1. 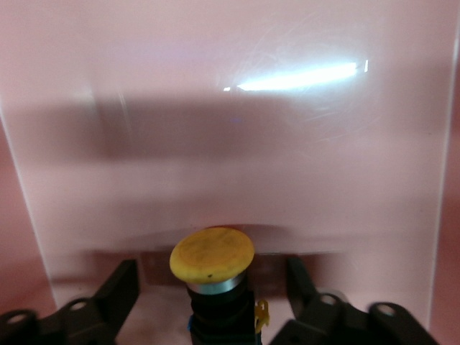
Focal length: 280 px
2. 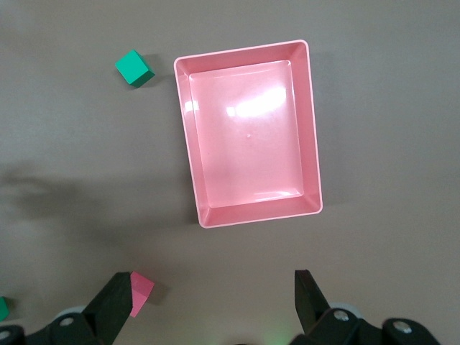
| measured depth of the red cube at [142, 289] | 638 millimeters |
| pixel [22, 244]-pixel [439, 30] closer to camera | pixel [439, 30] |
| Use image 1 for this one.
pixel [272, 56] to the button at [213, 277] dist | 97 millimeters |
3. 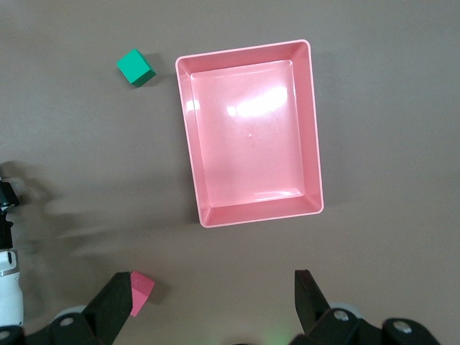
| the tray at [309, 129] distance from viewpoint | 533 millimeters |
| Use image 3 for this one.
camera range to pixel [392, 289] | 665 millimeters |
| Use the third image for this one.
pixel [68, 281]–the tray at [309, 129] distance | 662 millimeters |
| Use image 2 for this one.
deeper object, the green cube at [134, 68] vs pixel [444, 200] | pixel [444, 200] |
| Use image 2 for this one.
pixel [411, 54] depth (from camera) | 576 millimeters |
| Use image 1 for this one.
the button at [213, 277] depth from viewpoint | 116 millimeters |
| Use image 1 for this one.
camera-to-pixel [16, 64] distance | 128 millimeters |
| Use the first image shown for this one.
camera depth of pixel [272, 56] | 120 millimeters |
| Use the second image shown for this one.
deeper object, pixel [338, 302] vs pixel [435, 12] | pixel [338, 302] |
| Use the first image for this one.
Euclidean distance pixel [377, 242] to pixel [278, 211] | 52 millimeters |
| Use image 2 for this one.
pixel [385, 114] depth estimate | 597 millimeters |
